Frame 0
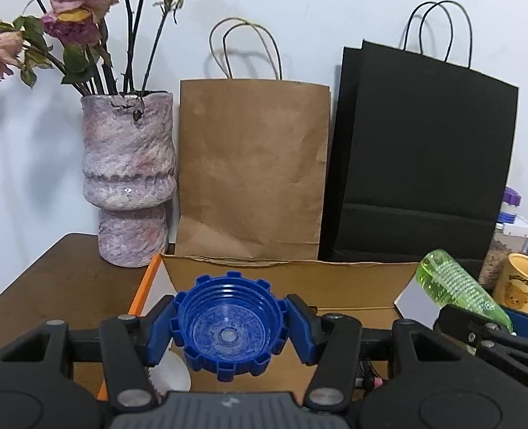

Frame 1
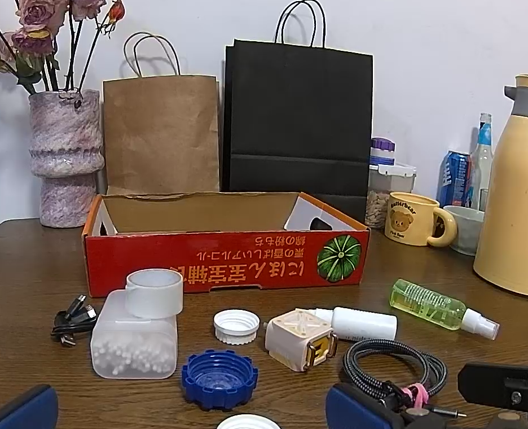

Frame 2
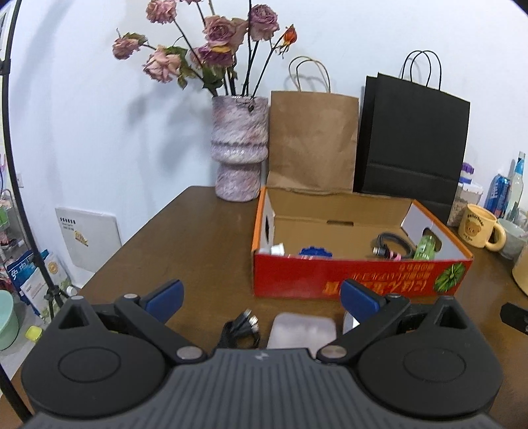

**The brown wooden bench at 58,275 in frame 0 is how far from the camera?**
I'd estimate 15.4 inches.

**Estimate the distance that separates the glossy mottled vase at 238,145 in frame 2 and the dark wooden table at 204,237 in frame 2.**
About 8.2 inches, straight-line.

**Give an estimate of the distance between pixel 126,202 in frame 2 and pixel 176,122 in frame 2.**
They're about 13.7 inches apart.

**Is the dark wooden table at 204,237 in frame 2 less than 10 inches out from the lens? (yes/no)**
no

